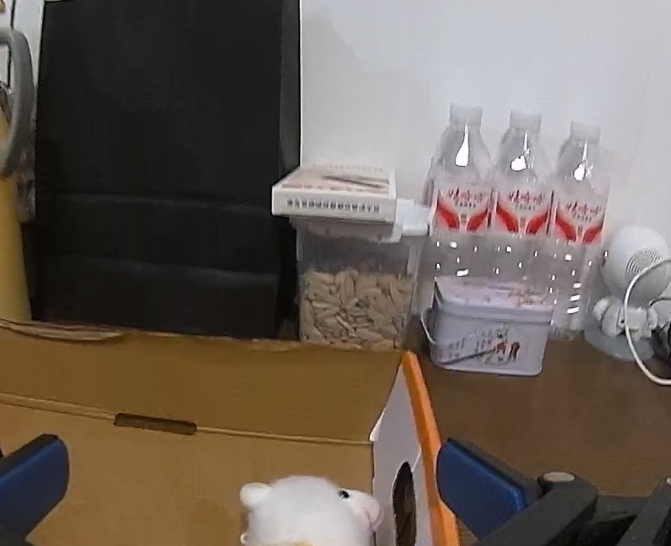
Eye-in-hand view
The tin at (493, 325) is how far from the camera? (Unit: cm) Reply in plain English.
The tin at (493, 325) appears at a camera distance of 47.6 centimeters.
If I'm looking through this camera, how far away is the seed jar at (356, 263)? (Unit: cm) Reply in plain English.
The distance from the camera to the seed jar at (356, 263) is 48.4 centimeters.
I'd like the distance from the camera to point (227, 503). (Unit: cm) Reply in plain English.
Measured from the camera, point (227, 503) is 29.8 centimeters away.
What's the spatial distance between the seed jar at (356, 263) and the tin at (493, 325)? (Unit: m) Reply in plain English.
The tin at (493, 325) lies at a distance from the seed jar at (356, 263) of about 0.131 meters.
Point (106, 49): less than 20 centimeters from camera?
No.
